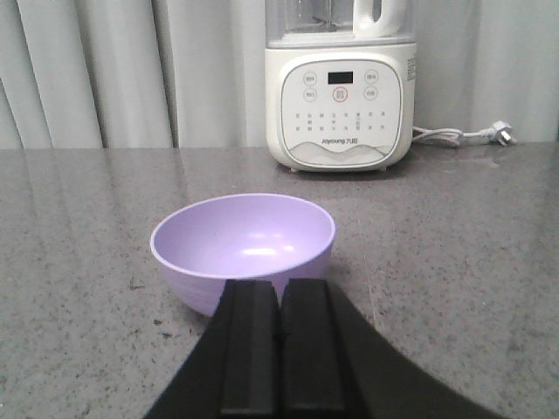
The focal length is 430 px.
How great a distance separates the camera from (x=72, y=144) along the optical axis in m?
0.800

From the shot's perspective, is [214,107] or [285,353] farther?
[214,107]

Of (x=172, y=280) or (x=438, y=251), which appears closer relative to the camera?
(x=172, y=280)

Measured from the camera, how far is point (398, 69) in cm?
52.0

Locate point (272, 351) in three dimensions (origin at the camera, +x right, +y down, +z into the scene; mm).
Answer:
(-1, 29, 82)

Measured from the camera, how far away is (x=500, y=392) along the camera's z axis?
24.3cm

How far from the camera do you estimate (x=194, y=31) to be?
70.4 cm

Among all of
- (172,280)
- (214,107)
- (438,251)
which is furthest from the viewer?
(214,107)

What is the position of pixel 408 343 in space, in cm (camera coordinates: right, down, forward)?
(8.4, 9.6, 28.3)

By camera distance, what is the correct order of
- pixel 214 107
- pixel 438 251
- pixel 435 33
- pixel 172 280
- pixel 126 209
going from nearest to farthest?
1. pixel 172 280
2. pixel 438 251
3. pixel 126 209
4. pixel 435 33
5. pixel 214 107

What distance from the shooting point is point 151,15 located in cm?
71.2

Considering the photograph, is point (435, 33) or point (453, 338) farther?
point (435, 33)

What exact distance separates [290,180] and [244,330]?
0.503 meters

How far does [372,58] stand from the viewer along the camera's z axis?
1.685ft

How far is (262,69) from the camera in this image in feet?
2.323

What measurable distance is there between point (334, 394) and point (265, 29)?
0.675 m

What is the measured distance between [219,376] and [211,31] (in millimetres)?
708

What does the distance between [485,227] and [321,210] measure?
19.4 centimetres

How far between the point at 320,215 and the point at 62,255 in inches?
10.09

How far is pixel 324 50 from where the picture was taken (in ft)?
1.724

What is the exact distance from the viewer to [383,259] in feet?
1.253

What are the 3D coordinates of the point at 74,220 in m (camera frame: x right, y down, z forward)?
(-0.232, 0.028, 0.495)
